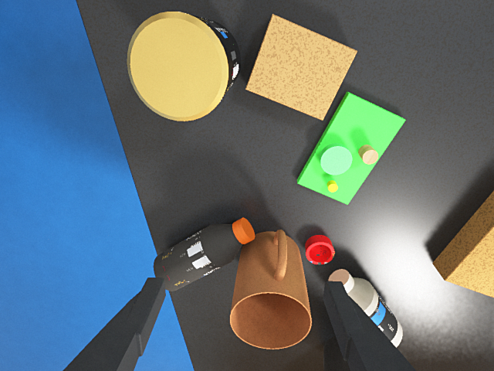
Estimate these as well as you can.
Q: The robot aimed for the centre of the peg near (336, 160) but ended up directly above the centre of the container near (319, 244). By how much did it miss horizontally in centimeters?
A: 13.1 centimetres
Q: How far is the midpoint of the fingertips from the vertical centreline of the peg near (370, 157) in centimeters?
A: 11.9 centimetres
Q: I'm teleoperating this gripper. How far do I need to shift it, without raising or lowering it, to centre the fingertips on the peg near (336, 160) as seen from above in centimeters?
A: 8.6 centimetres
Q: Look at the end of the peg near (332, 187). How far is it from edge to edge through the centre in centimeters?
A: 1.1 centimetres
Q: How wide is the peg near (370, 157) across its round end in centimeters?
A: 1.6 centimetres
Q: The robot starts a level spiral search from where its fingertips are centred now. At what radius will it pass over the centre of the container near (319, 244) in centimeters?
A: 15.8 centimetres
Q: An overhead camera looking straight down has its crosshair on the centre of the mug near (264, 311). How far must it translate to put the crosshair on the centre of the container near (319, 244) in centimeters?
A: 6.7 centimetres
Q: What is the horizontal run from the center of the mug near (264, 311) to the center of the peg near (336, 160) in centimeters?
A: 16.6 centimetres
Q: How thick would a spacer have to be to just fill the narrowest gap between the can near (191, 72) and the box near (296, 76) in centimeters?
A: 1.2 centimetres
